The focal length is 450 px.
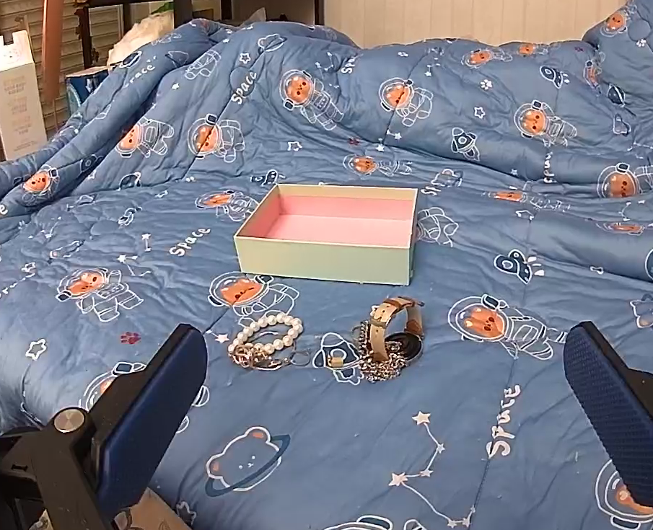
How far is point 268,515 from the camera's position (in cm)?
26.1

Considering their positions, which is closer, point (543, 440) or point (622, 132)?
point (543, 440)

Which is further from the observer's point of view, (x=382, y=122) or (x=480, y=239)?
(x=382, y=122)

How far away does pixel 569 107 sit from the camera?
2.242 feet

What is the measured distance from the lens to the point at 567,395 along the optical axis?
1.052 ft

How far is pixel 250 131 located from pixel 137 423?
75.9 centimetres

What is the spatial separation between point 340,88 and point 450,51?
0.263 meters

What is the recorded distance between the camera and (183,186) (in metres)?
0.726

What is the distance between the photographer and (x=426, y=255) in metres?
0.522

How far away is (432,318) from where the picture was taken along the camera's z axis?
42.9 centimetres

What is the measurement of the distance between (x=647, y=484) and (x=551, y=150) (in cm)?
72.9

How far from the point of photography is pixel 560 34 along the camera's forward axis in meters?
1.207

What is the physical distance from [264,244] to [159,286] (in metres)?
0.136

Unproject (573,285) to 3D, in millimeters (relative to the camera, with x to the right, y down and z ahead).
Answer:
(274, 30, 443)

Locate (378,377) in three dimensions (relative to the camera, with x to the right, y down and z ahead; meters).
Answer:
(0.042, 0.096, 0.366)

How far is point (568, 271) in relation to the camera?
1.523 ft

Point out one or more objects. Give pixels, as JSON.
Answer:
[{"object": "pearl bracelet", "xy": [266, 340]}]

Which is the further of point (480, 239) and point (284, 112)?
point (284, 112)
